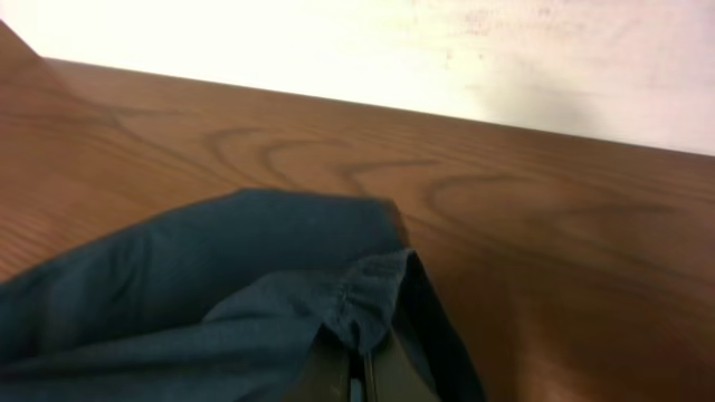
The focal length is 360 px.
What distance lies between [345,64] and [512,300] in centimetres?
28.8

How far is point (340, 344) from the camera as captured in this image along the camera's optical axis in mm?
75

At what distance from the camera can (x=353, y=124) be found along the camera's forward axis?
0.427 metres

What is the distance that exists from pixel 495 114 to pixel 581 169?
0.313 ft

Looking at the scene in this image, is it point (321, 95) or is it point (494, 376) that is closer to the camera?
point (494, 376)

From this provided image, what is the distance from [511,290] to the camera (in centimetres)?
29.3

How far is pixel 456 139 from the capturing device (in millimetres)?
386

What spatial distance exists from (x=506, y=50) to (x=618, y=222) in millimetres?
174

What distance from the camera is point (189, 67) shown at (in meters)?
0.524

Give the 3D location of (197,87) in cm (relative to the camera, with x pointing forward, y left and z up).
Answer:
(53.5, 23.3, 16.6)

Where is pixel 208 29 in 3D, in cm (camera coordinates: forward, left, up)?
(44.2, 17.9, 20.8)

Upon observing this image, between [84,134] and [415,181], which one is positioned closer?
[415,181]

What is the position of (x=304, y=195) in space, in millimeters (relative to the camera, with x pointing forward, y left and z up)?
(386, 53, 4)

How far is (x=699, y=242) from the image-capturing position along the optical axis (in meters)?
0.283

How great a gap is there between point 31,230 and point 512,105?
1.883ft

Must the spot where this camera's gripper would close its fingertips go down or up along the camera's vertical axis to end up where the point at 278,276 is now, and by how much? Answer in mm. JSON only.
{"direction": "down", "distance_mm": 33}

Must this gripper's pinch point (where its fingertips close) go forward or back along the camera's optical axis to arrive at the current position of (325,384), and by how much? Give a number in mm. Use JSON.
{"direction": "back", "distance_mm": 35}

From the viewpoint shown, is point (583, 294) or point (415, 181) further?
point (415, 181)

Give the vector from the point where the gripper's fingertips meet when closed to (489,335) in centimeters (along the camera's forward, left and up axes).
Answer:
(18.3, -10.5, -7.0)

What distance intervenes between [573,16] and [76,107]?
2.249 ft

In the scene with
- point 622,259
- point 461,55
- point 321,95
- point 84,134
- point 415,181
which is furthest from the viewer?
point 84,134

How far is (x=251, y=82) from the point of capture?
495 millimetres

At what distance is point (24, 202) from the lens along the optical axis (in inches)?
18.75

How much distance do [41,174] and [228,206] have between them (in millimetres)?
319

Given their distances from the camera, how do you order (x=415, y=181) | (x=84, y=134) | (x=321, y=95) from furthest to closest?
(x=84, y=134) > (x=321, y=95) > (x=415, y=181)

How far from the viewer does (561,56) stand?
11.59 inches

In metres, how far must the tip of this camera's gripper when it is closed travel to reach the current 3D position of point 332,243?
0.254
